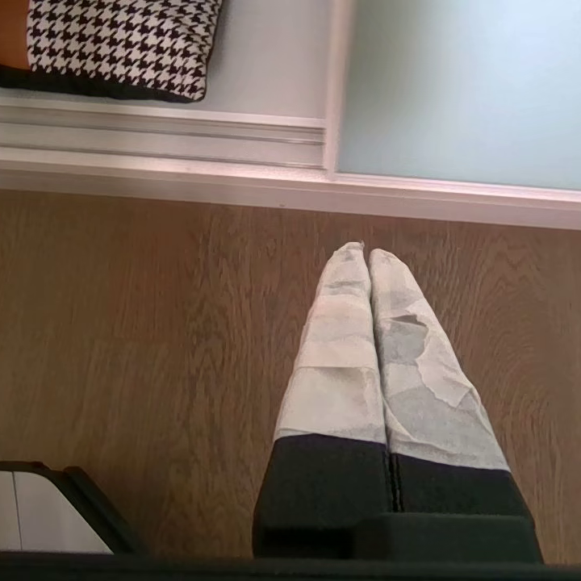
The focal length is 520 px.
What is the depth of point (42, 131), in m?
0.76
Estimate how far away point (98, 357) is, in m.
0.73
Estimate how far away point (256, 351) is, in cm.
74.5
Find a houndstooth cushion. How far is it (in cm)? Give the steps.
Position in the image: (136, 43)
Endpoints: (27, 50), (210, 50)
Size in pixels = 210 - 27 = 183 px
Actual size: about 23.9 cm
Depth = focal length * actual size / size in pixels = 520 * 23.9 / 183 = 67.9 cm
